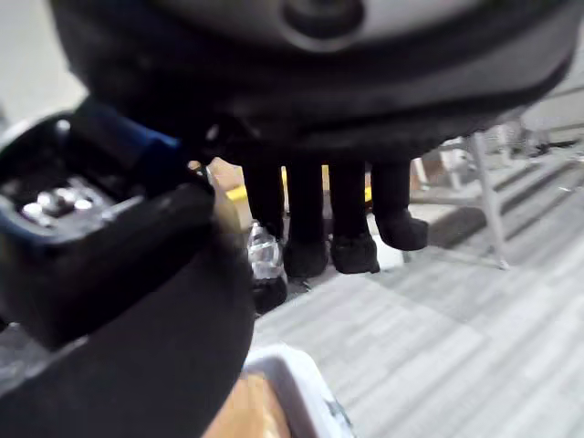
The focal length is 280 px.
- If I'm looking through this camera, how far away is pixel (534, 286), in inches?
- It's 42.2 in away.
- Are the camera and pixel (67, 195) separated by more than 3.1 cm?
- Yes
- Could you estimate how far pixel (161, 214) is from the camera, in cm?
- Roughly 7.3 cm.
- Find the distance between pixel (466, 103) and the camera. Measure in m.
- 0.057 m or so.
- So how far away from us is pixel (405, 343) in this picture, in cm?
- Somewhere near 102.5 cm.
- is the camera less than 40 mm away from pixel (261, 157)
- No
